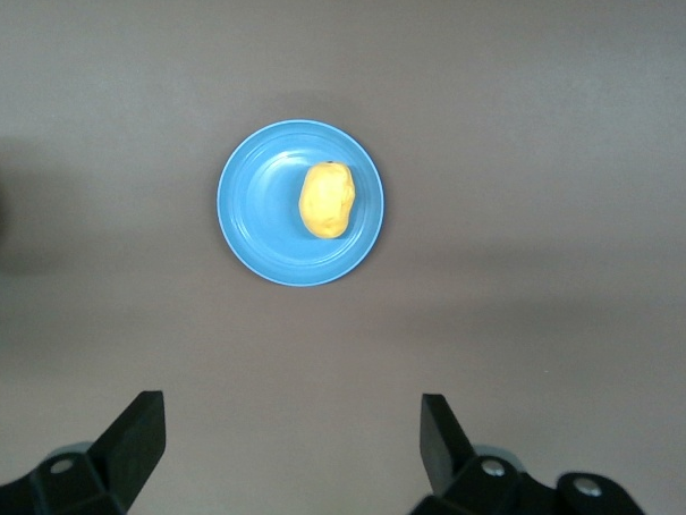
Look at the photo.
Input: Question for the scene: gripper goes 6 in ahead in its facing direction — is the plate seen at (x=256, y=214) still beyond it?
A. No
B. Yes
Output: B.
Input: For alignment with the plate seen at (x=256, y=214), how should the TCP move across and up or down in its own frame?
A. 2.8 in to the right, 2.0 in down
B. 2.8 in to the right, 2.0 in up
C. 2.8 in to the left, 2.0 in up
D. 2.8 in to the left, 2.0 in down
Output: C.
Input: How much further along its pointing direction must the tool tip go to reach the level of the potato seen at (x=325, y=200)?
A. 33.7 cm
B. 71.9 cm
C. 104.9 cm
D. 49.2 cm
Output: A.
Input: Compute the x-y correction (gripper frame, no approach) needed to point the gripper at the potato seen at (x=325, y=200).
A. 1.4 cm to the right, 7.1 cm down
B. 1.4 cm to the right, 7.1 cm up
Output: B.
